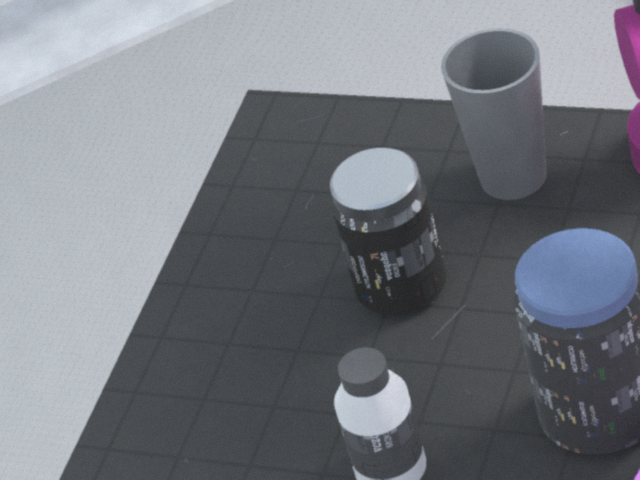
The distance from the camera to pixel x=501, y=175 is 1.63 metres.
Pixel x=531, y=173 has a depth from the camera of 1.63 metres.
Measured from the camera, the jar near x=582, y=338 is 1.38 metres away.
